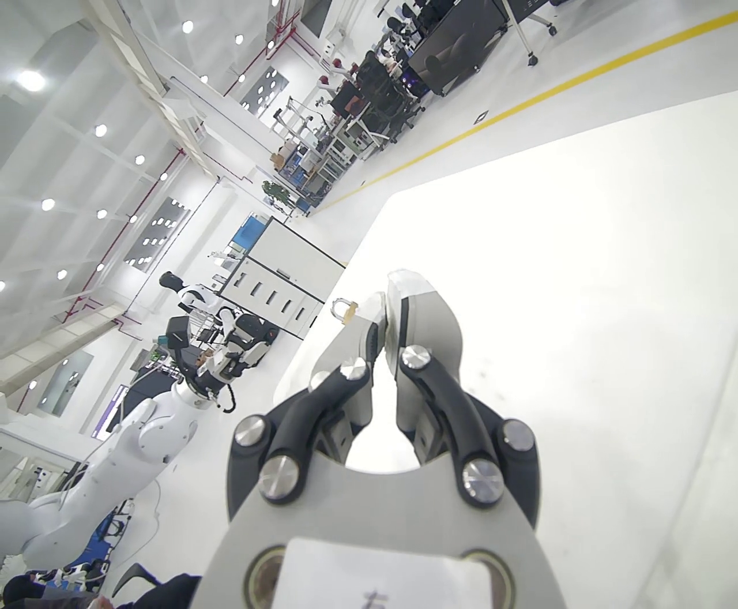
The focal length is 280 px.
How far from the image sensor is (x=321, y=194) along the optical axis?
6362mm

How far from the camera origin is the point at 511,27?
3373 millimetres

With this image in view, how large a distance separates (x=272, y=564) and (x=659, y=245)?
0.276 meters

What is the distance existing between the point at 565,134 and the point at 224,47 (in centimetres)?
641.9

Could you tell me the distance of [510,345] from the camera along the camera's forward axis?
0.789 ft

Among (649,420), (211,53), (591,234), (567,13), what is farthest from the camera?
(211,53)

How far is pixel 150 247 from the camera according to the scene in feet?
18.447

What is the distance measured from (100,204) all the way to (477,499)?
670.6 centimetres

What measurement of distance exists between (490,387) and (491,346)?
38mm

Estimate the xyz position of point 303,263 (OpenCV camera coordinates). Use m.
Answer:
(-0.694, -0.283, 2.860)

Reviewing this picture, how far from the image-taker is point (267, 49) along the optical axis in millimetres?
5678

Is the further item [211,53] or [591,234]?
[211,53]

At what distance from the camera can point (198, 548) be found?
2031 millimetres

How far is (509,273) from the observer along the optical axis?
28.3 centimetres

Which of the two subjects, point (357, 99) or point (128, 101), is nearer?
point (128, 101)

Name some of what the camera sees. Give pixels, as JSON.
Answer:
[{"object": "lock", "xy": [344, 309]}]

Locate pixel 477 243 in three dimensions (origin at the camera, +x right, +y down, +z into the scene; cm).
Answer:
(13.7, -6.1, 35.2)

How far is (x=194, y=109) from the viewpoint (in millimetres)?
4435
